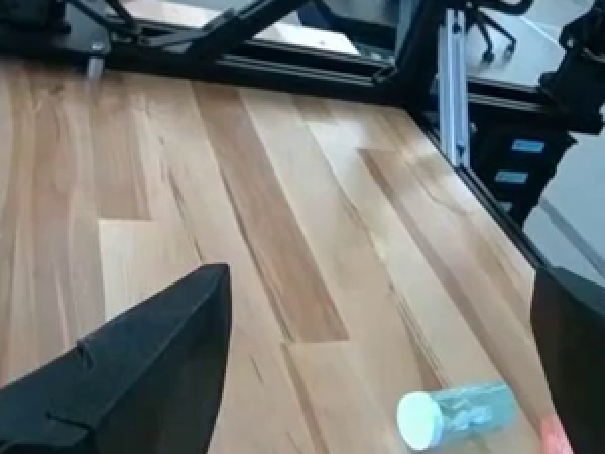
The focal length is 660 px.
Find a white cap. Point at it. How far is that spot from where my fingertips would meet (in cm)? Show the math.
Where the fingertips would meet: pixel (395, 299), depth ≈ 11.0 cm
White cap: pixel (418, 408), depth ≈ 32.4 cm
Ahead = object depth - fingertip depth = 32.4 - 11.0 = 21.4 cm
Right of the fingertips ≈ 3.1 cm
Down from the fingertips ≈ 9.2 cm
Total distance = sqrt(ahead^2 + right^2 + down^2) = sqrt(21.4^2 + 3.1^2 + 9.2^2) = 23.5 cm
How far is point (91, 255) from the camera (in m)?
0.368
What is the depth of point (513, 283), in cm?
48.4
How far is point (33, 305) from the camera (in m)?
0.326
